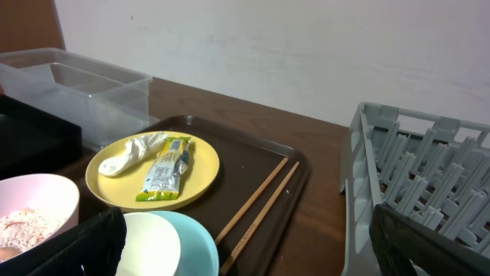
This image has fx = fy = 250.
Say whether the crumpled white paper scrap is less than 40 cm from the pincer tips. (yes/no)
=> Yes
